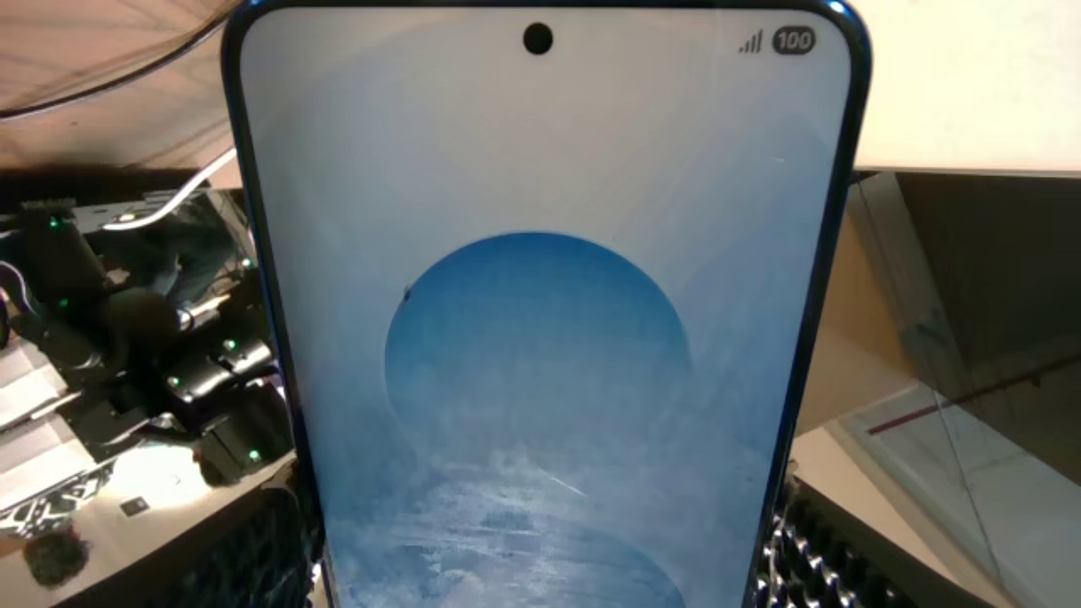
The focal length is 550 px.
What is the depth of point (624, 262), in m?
0.074
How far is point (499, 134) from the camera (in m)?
0.069
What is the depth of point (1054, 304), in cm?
87.5
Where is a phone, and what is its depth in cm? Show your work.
Pixel: (546, 176)
Opposite edges: (271, 304), (821, 304)
Span in pixels = 821 − 271 = 550 px
True span ≈ 7.7 cm
Depth = focal length × true span ÷ span in pixels = 550 × 7.7 ÷ 550 = 7.7 cm
